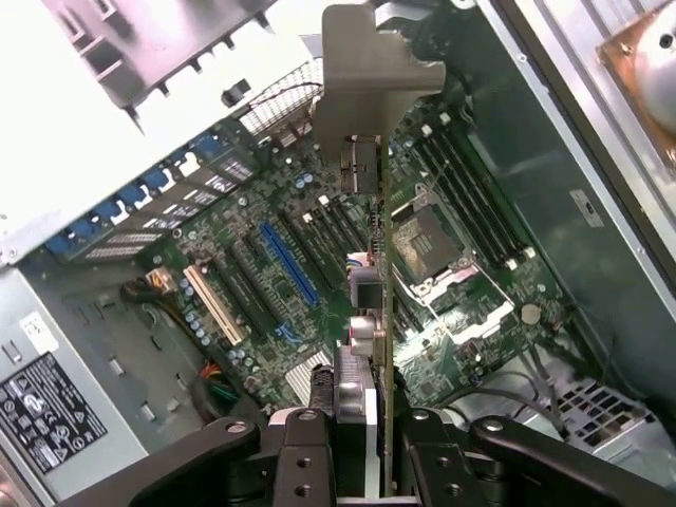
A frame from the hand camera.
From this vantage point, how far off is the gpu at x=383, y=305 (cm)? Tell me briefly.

The camera is separated from the gpu at x=383, y=305 by 12.5 centimetres.

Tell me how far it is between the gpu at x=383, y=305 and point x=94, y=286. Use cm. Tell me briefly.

The straight-line distance between the gpu at x=383, y=305 and point x=94, y=286 is 27.7 centimetres.

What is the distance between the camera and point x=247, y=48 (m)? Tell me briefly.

Point x=247, y=48 lies at roughly 0.410 metres from the camera.

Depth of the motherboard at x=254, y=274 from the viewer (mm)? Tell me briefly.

The motherboard at x=254, y=274 appears at a camera distance of 401 millimetres.

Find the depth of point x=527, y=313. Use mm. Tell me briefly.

The camera is separated from point x=527, y=313 by 396 millimetres.

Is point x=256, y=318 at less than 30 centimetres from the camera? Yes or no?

no

